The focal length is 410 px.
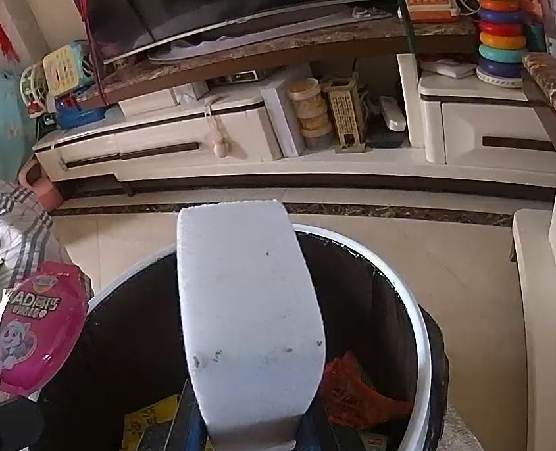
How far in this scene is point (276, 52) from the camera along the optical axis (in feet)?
3.050

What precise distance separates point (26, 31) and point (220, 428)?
1.997 metres

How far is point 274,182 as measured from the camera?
116.1 cm

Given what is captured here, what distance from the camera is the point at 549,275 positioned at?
57.5 cm

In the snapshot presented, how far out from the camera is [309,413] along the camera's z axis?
9.8cm

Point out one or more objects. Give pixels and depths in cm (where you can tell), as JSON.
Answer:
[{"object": "pink wrapper", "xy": [35, 329]}, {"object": "white foam block", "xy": [245, 323], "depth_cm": 8.7}]

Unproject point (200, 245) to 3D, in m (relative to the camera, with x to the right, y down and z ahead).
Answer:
(-0.020, 0.005, 0.103)

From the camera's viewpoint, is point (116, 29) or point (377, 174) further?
point (116, 29)

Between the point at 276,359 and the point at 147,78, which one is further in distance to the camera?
the point at 147,78

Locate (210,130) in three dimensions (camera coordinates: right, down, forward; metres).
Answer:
(-0.186, -0.271, 1.110)

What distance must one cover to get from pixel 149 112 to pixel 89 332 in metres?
1.120

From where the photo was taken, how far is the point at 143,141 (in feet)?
4.020

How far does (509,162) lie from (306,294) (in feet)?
3.012

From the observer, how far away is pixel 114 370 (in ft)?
0.699

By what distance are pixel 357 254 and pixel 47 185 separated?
1.703 meters

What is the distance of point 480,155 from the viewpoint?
0.850m

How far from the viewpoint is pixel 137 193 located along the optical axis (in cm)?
140.5
